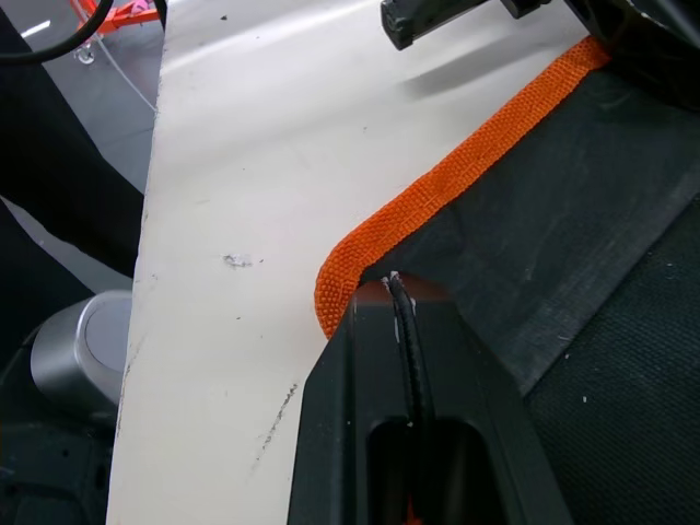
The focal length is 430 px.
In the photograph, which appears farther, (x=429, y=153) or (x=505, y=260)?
(x=429, y=153)

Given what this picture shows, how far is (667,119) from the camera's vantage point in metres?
0.110

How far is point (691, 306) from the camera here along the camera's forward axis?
8.6cm

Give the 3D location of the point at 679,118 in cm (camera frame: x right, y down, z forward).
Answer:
(8.6, -3.6, 10.9)

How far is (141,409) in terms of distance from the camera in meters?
0.110

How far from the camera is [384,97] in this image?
156 millimetres

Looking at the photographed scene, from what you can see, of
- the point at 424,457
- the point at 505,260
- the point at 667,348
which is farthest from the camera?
the point at 505,260

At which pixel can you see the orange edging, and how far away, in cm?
(439, 191), 11.5 cm

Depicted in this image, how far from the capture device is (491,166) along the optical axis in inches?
4.65

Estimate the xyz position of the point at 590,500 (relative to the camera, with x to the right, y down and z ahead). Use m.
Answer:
(0.043, 0.042, 0.074)

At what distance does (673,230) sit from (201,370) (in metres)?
0.117

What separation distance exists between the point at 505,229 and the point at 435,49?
0.093 metres

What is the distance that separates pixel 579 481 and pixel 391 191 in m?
0.084

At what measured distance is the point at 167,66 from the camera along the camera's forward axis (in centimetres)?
22.4

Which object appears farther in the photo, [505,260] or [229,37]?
[229,37]

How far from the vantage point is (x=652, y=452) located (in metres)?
0.075

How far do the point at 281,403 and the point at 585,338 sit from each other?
0.068 metres

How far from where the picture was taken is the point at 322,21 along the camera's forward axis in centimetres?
20.7
